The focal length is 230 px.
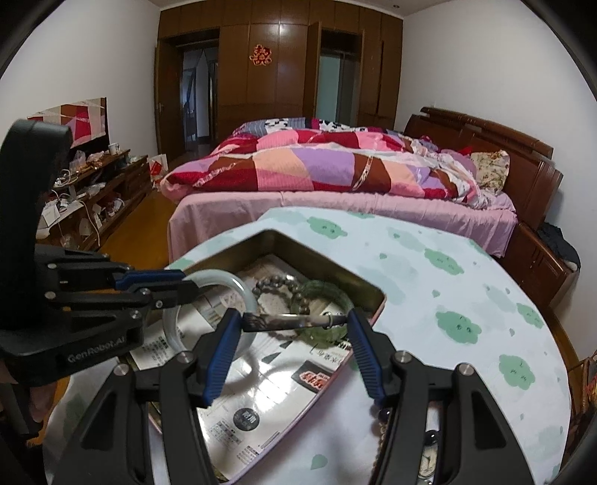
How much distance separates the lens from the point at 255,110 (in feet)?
8.671

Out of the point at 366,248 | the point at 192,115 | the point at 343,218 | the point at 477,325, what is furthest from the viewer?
the point at 192,115

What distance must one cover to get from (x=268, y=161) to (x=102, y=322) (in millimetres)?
833

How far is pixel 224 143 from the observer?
1240mm

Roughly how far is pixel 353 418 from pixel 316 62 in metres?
3.198

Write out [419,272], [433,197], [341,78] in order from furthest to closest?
[341,78] > [433,197] > [419,272]

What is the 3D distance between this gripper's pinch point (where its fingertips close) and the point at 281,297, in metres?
0.102

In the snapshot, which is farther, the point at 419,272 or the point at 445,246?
the point at 445,246

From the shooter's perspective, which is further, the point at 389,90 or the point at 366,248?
the point at 389,90

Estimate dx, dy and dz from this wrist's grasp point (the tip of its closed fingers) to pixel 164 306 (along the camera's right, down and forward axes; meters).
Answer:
(-0.083, -0.003, 0.000)

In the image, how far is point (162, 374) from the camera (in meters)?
0.061

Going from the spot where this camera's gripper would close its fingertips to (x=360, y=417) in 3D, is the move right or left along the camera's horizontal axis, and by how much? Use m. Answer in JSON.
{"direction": "right", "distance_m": 0.051}

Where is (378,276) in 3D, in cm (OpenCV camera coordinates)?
(10.6, 2.7, 26.5)

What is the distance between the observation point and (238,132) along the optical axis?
155.0cm

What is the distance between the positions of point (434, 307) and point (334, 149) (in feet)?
2.795

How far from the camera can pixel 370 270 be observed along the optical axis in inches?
10.75

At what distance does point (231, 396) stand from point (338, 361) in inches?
3.52

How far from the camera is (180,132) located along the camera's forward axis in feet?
10.290

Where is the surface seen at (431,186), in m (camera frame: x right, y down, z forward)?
(0.689, -0.334, 0.932)

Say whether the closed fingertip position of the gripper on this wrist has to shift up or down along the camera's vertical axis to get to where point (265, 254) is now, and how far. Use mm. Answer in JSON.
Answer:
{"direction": "up", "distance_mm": 36}

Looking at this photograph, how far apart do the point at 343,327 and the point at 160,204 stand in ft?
6.835

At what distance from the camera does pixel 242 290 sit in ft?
0.532

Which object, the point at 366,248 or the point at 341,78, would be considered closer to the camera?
the point at 366,248

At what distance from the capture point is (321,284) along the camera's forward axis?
226 mm

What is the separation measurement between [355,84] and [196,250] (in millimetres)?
3365

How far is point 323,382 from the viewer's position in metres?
0.157

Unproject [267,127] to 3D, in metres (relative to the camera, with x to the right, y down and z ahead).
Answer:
(-0.180, -0.957, 1.530)
